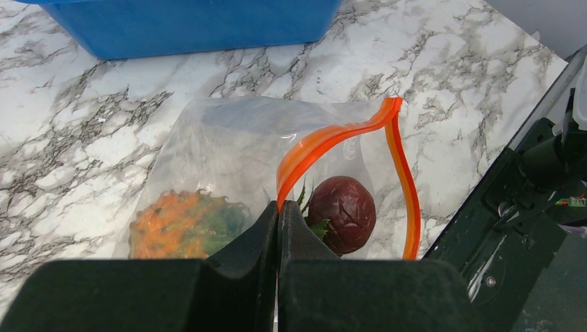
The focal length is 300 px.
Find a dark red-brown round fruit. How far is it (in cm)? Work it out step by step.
Position in the image: (341, 200)
Edge pixels: (316, 187), (368, 238)
Size in pixels = √((368 − 316)² + (238 − 187)²) = 73 px
True size ≈ 5.7 cm
Depth = focal length × true size / size in pixels = 300 × 5.7 / 73 = 23.4 cm
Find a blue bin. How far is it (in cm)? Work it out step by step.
Position in the image: (125, 29)
Edge pixels: (65, 29), (327, 29)
Size in pixels = 327 − 65 = 262 px
True size ≈ 32.4 cm
Depth = focal length × true size / size in pixels = 300 × 32.4 / 262 = 37.1 cm
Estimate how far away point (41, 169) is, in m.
0.337
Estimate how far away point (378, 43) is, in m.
0.481
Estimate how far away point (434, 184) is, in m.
0.405
